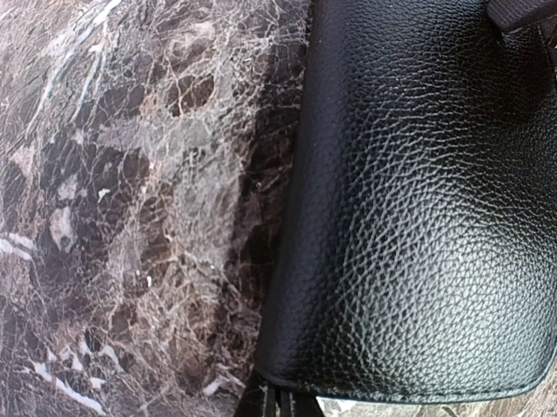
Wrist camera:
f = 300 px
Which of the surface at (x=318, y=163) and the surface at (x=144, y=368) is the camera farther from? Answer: The surface at (x=144, y=368).
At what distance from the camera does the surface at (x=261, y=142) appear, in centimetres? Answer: 10.1 centimeters.
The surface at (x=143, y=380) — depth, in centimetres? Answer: 9.4 centimeters.
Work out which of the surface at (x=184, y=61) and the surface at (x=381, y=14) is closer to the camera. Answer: The surface at (x=381, y=14).
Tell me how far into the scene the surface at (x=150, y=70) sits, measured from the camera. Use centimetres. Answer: 9.9 centimeters.
